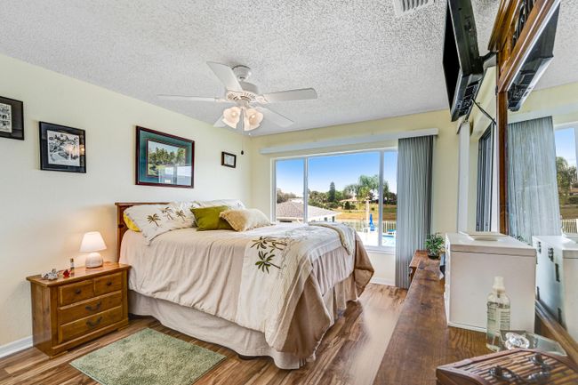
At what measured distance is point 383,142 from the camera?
3895 mm

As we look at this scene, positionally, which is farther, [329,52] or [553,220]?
[329,52]

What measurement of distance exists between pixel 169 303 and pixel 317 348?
141 centimetres

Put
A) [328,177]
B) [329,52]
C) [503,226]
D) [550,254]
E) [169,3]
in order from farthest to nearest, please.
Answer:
[328,177]
[329,52]
[169,3]
[503,226]
[550,254]

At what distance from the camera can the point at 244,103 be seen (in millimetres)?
2357

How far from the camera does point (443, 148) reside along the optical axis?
11.6 feet

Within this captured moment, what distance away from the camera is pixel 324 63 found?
2.27 meters

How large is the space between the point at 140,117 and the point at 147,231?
4.72ft

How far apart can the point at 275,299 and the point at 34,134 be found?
249cm

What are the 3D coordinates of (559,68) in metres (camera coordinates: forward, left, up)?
(0.88, -0.89, 0.41)

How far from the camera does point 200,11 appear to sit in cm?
165

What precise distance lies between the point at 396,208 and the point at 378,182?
47cm

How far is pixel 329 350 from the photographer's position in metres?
2.16

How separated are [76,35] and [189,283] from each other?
2044mm

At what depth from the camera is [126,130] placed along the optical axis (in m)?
3.06

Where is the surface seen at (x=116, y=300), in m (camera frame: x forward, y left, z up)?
(2.50, 1.61, -1.01)

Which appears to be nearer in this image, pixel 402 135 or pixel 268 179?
pixel 402 135

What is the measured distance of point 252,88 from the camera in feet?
7.06

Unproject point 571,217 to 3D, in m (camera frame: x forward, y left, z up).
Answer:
(0.79, -0.83, -0.07)

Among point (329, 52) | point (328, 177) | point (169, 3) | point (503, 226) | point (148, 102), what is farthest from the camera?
point (328, 177)

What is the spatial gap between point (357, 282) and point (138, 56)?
3077mm

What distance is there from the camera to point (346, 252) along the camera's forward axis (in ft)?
9.04

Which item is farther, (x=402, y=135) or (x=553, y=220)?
(x=402, y=135)
